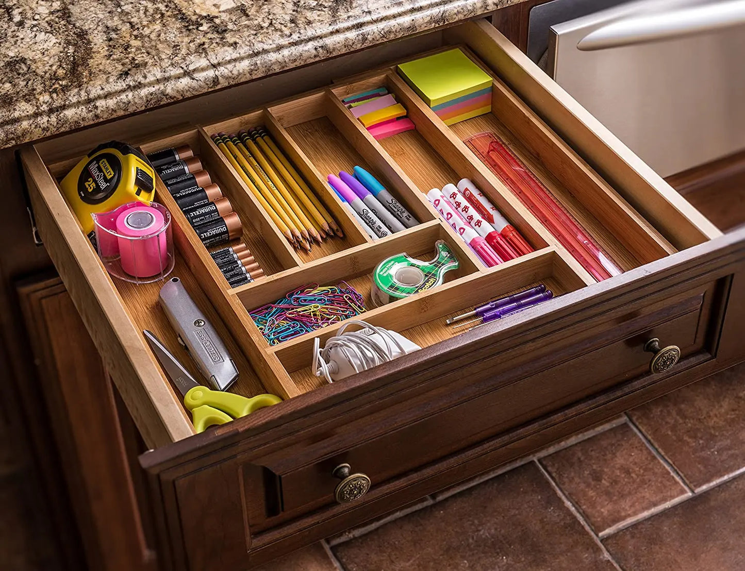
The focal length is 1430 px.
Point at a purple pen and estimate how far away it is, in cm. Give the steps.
Pixel: (511, 308)
Edge pixels: (457, 326), (552, 292)
Size in the image = sqrt((552 - 457)^2 + (326 - 292)^2) = 101 px
Actual size ≈ 10.7 cm
Depth = focal length * actual size / size in the image = 1430 * 10.7 / 101 = 151.5 cm
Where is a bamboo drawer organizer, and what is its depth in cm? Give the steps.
Pixel: (354, 251)
Edge pixels: (117, 283), (617, 194)
Size in the image = sqrt((617 - 117)^2 + (283 - 194)^2) = 508 px
Actual size ≈ 56.8 cm
Depth = focal length * actual size / size in the image = 1430 * 56.8 / 508 = 159.9 cm
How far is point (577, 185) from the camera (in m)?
1.63
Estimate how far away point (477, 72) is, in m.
1.75
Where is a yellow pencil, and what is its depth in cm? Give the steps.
Pixel: (266, 194)
Edge pixels: (224, 135), (309, 250)
Size in the image = sqrt((309 - 224)^2 + (250 - 135)^2) = 143 px
Actual size ≈ 16.3 cm
Depth = focal length * actual size / size in the image = 1430 * 16.3 / 143 = 163.0 cm
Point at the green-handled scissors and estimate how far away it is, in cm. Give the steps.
Pixel: (205, 396)
Edge pixels: (142, 332), (245, 415)
Size in the image = sqrt((245 - 142)^2 + (415 - 332)^2) = 132 px
Actual size ≈ 13.1 cm
Depth = focal length * actual size / size in the image = 1430 * 13.1 / 132 = 141.9 cm
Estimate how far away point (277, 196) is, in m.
1.65
